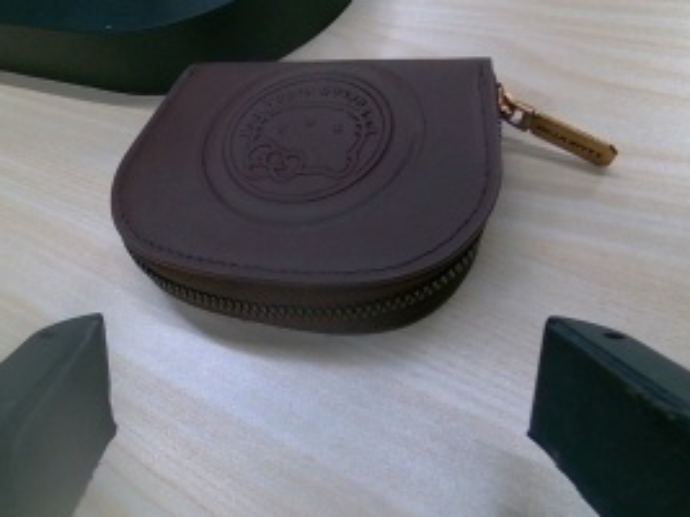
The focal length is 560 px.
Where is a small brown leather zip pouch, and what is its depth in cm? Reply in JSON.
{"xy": [306, 187], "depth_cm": 14.9}
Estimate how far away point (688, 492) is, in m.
0.066
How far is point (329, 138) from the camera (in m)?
0.155
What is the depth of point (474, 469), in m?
0.128
